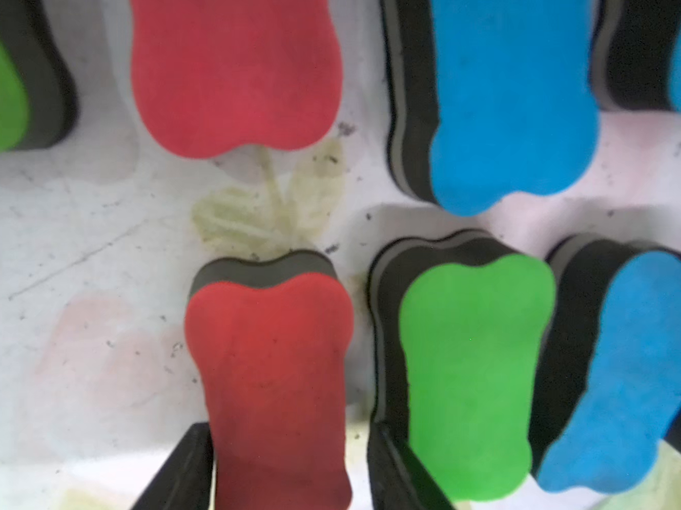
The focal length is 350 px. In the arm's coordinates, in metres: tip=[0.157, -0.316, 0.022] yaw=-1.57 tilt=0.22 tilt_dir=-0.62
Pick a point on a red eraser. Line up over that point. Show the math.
Red eraser: pixel (274, 388)
Going straight down, the gripper lands at: (291, 442)
Gap right in the image ~ -0.004 m
Gap up in the image ~ 0.021 m
Image right, in the arm's axes = (cos(yaw), sin(yaw)) = (cos(-1.57), sin(-1.57)) = (0.001, -1.000)
Image up, in the arm's axes = (-sin(yaw), cos(yaw)) = (1.000, 0.001)
Move = gap right * image right + gap up * image up = -0.004 * (0.001, -1.000) + 0.021 * (1.000, 0.001) = (0.021, 0.004) m
Target = tip + move = (0.157, -0.316) + (0.021, 0.004) = (0.178, -0.312) m
Length of the move = sqrt(0.021**2 + 0.004**2) = 0.021 m
Lined up to begin with (within 0.02 m)? 0.021 >= 0.02, so no
